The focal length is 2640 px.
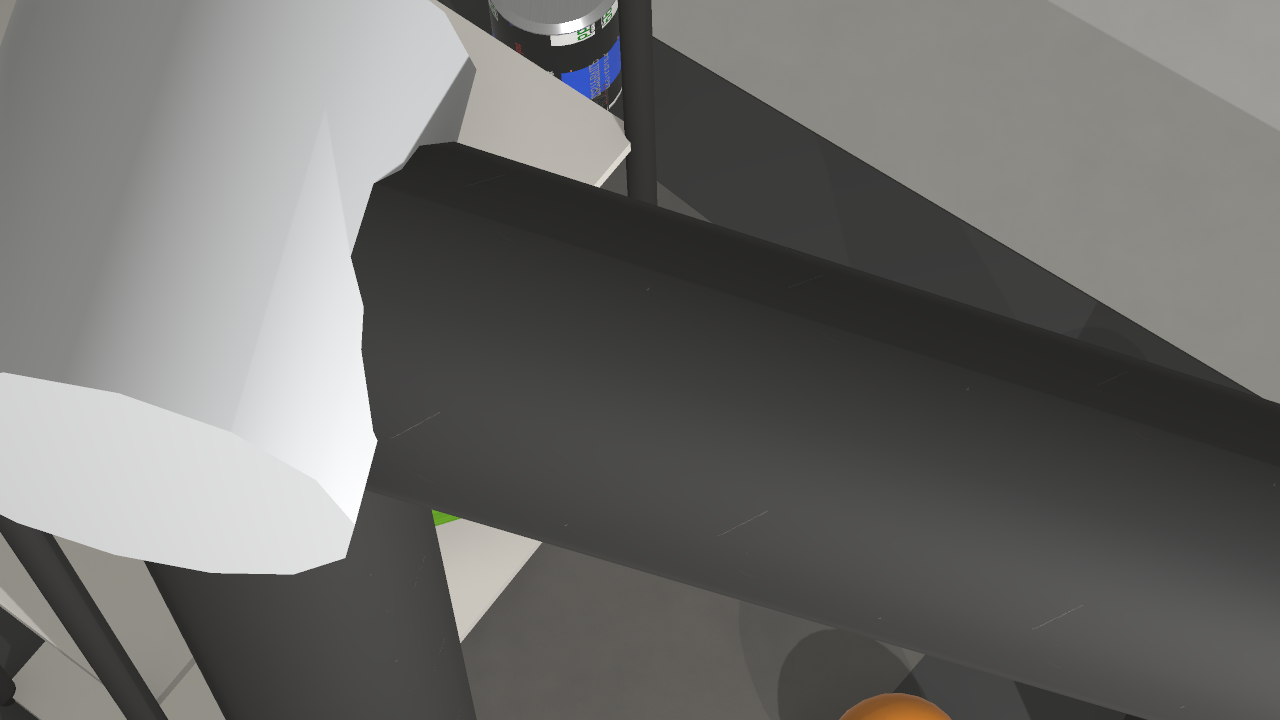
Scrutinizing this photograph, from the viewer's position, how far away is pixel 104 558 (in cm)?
108.9

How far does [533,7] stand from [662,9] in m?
0.916

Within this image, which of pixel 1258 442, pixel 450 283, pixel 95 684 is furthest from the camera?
pixel 95 684

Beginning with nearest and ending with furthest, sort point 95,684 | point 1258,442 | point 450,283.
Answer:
1. point 450,283
2. point 1258,442
3. point 95,684

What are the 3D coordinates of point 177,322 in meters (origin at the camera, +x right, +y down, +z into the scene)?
(-0.096, -0.008, 0.547)

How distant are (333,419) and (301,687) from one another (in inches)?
9.21

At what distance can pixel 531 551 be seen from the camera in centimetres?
140.8

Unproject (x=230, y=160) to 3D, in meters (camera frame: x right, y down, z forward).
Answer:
(-0.087, -0.042, 0.563)

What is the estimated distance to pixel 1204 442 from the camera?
2.021ft

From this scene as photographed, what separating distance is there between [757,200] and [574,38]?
0.488ft

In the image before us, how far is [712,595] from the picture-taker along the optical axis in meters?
1.401

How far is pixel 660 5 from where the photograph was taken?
7.651ft

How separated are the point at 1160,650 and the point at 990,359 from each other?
79 millimetres

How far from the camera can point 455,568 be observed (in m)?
1.403

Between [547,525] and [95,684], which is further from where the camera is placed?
[95,684]

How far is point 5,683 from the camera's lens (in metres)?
1.361

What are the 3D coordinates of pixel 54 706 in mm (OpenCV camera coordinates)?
(-305, 180, 1375)

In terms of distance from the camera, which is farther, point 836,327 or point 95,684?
point 95,684

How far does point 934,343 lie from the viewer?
60.9cm

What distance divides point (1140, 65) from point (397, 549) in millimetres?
1669

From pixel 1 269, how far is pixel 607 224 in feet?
0.444

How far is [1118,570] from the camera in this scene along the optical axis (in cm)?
60.6
